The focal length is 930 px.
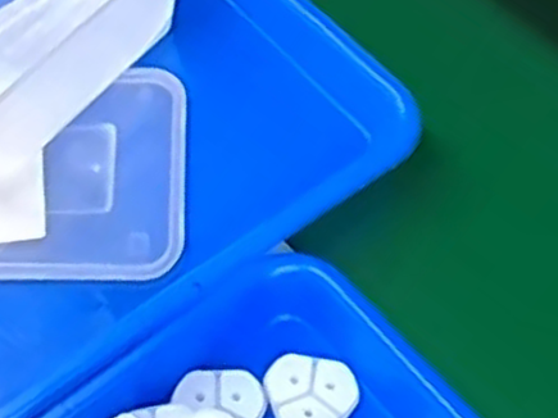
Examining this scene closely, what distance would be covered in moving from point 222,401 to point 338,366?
0.167ft

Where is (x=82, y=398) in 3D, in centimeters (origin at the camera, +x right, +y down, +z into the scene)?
(-7.8, 7.5, 36.5)

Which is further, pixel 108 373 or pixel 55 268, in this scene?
pixel 55 268

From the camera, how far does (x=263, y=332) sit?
0.400 metres

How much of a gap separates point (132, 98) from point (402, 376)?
187mm

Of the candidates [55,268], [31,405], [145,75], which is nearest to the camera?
[31,405]

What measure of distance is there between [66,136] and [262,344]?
0.141m

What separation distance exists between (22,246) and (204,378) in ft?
0.345

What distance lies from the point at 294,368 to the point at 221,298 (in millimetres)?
43

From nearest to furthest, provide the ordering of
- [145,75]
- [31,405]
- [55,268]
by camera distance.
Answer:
1. [31,405]
2. [55,268]
3. [145,75]

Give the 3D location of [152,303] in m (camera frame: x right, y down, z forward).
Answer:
(-0.053, 0.039, 0.382)

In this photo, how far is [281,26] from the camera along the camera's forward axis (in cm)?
48.4

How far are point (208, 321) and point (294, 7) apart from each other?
7.16 inches

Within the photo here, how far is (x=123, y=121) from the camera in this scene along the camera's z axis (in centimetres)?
45.3

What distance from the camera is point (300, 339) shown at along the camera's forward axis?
403mm

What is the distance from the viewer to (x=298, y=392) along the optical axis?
386mm

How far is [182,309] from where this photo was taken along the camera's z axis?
0.381m

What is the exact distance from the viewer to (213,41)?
0.498 metres

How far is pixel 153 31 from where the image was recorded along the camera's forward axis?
465 mm

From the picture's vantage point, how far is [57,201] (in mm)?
429

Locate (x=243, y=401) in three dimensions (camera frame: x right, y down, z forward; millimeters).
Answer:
(-15, 79, 382)

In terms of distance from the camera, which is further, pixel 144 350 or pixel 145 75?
pixel 145 75
